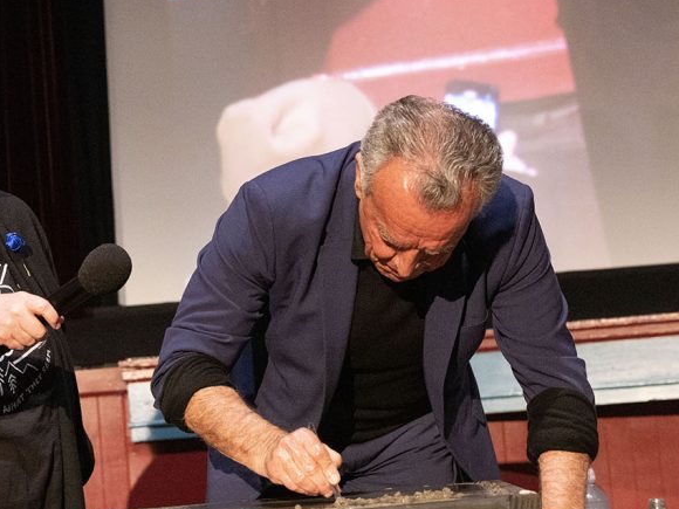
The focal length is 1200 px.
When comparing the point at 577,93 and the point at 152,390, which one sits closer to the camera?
the point at 152,390

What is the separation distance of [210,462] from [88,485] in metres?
2.39

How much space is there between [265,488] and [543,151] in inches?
109

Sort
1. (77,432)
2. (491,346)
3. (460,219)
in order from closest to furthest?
(460,219)
(77,432)
(491,346)

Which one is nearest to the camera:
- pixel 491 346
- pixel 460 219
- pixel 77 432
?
pixel 460 219

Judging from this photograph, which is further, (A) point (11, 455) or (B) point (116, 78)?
(B) point (116, 78)

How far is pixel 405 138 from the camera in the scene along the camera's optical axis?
1.79 metres

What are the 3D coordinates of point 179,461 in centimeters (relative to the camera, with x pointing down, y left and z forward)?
(76, 58, 435)

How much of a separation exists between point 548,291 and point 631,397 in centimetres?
227

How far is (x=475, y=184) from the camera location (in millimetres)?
1787

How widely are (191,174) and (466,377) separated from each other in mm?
2604

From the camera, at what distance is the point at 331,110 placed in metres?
4.51

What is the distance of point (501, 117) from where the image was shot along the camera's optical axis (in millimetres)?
4525

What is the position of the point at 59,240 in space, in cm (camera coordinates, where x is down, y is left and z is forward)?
(-5, 104, 438)

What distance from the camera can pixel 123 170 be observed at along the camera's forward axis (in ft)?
15.1

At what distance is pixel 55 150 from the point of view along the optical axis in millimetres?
4401

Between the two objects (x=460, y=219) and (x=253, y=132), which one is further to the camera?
(x=253, y=132)

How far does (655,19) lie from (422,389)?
2.86m

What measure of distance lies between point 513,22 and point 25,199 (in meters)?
1.93

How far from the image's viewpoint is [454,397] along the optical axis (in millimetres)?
2108

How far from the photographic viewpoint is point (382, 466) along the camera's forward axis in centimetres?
206

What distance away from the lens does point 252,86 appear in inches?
180

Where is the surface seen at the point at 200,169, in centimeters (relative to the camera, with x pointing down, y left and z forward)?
(-33, 53, 459)
